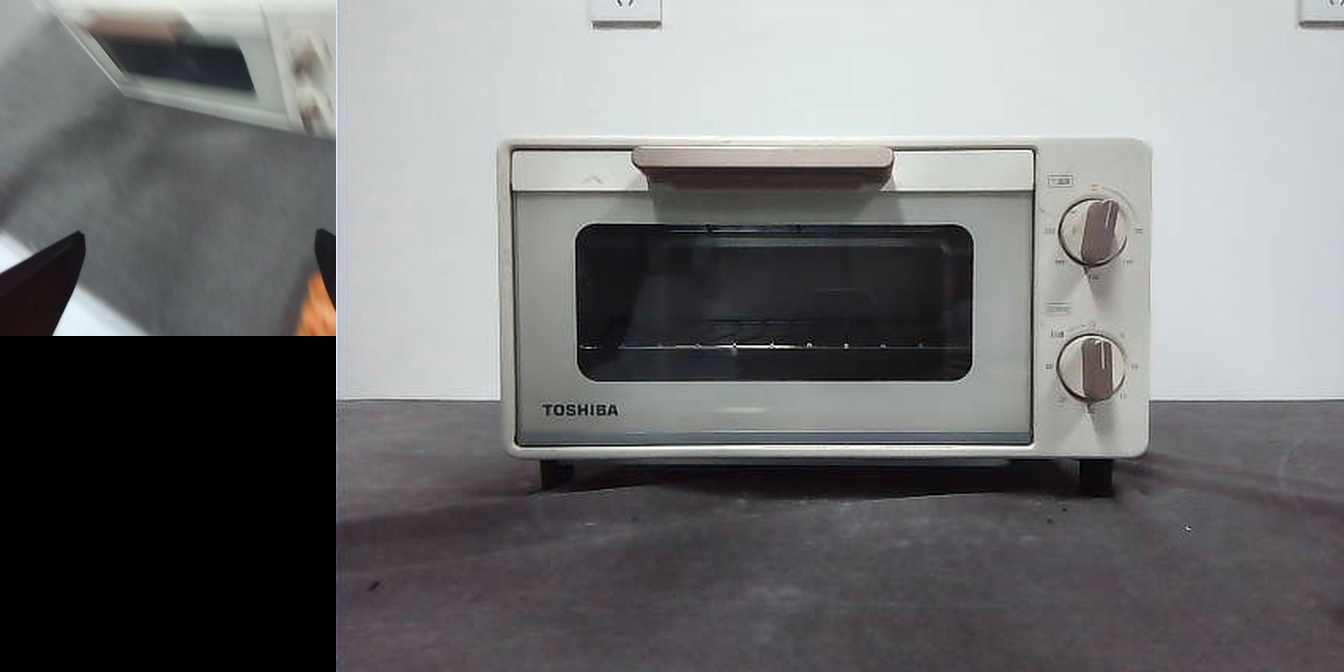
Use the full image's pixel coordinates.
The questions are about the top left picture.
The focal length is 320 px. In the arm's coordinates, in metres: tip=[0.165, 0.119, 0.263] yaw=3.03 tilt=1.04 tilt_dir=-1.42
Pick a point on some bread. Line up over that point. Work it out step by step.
Bread: at (320, 315)
Going straight down, the gripper lands at: (301, 333)
Offset right in the image ≈ 0.021 m
Offset up in the image ≈ 0.011 m
Image right, in the arm's axes = (cos(yaw), sin(yaw)) = (cos(3.03), sin(3.03)) = (-0.994, 0.111)
Image up, in the arm's axes = (-sin(yaw), cos(yaw)) = (-0.111, -0.994)
Move = offset right · image right + offset up · image up = 0.021 · (-0.994, 0.111) + 0.011 · (-0.111, -0.994) = (-0.022, -0.009) m
New position = tip + move = (0.165, 0.119) + (-0.022, -0.009) = (0.143, 0.110) m
Length of the move = √((-0.022)² + (-0.009)²) = 0.024 m
Lined up already (within 0.02 m)? 0.024 ≥ 0.02, so no
